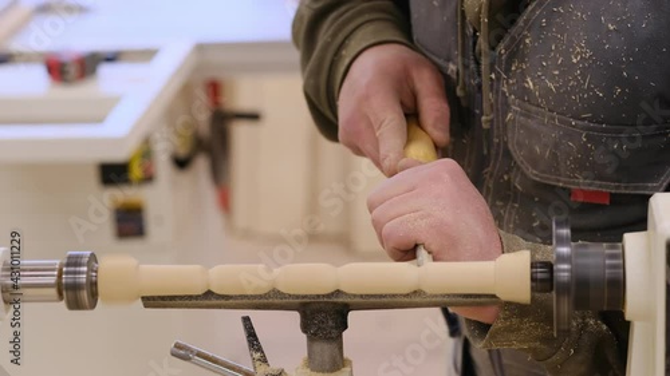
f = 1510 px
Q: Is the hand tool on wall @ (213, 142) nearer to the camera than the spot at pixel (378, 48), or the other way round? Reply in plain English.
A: Of the two, the spot at pixel (378, 48) and the hand tool on wall @ (213, 142), the one nearest the camera is the spot at pixel (378, 48).
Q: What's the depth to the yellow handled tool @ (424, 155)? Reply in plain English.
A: Looking through the camera, the yellow handled tool @ (424, 155) is about 1.38 m away.
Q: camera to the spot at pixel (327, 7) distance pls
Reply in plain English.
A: The spot at pixel (327, 7) lies at roughly 1.60 m from the camera.
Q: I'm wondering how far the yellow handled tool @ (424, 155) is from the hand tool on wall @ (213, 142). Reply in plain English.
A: As the crow flies, the hand tool on wall @ (213, 142) to the yellow handled tool @ (424, 155) is 1.62 m.
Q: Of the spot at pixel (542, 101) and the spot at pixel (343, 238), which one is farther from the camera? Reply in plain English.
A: Of the spot at pixel (343, 238) and the spot at pixel (542, 101), the one sitting further away is the spot at pixel (343, 238).
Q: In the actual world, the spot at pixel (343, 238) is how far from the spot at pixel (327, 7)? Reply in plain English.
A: The distance of the spot at pixel (343, 238) from the spot at pixel (327, 7) is about 1.80 m.
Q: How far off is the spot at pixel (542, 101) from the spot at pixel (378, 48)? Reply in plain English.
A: As the crow flies, the spot at pixel (378, 48) to the spot at pixel (542, 101) is 0.22 m.
